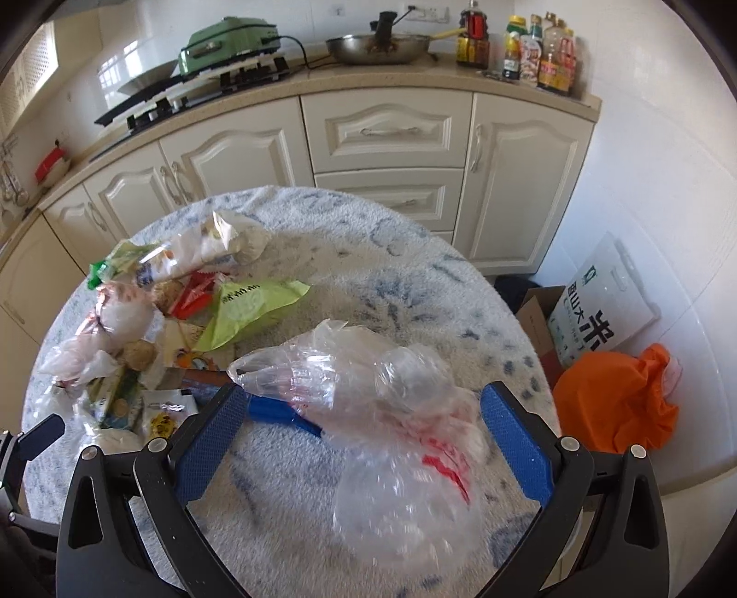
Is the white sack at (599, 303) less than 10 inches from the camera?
no
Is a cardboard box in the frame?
yes
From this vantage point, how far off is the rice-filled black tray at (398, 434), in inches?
I don't see the rice-filled black tray anywhere in the frame.
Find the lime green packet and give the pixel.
(248, 305)
